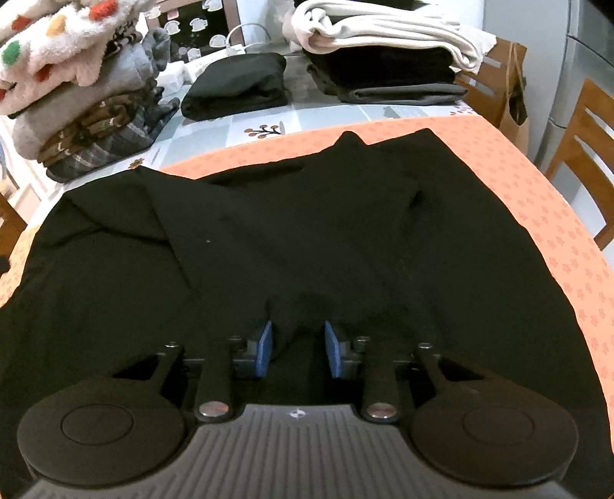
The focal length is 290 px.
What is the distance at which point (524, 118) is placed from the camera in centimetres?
57.5

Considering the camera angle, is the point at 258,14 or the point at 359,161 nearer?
the point at 359,161

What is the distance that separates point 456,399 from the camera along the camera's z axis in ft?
0.181

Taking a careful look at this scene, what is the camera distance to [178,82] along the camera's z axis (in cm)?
56.2

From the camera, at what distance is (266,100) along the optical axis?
0.399 metres

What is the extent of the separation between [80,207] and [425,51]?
0.526 meters

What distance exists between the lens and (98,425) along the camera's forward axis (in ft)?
0.136

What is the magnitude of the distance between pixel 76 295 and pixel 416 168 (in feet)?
1.140

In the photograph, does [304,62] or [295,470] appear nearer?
[295,470]

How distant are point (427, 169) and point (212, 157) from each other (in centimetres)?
24.9

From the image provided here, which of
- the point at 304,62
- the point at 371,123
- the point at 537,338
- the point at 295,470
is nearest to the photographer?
the point at 295,470

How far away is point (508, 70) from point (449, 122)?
2.100ft

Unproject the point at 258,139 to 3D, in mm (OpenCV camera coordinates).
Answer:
(-55, -155, 349)

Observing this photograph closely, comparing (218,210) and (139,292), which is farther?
(218,210)

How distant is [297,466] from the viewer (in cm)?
4.2

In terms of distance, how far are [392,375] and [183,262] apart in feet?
0.585

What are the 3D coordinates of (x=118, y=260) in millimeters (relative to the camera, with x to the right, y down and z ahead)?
(-164, 2, 219)

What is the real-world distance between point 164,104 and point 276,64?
222mm

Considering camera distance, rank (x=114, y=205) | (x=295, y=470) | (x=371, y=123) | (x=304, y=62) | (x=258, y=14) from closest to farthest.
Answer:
(x=295, y=470) < (x=114, y=205) < (x=371, y=123) < (x=304, y=62) < (x=258, y=14)

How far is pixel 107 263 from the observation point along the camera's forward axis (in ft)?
0.717

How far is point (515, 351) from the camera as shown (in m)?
0.143

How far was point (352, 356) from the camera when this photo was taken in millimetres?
87

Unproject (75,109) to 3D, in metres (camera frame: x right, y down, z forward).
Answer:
(-0.340, -0.225, 0.286)
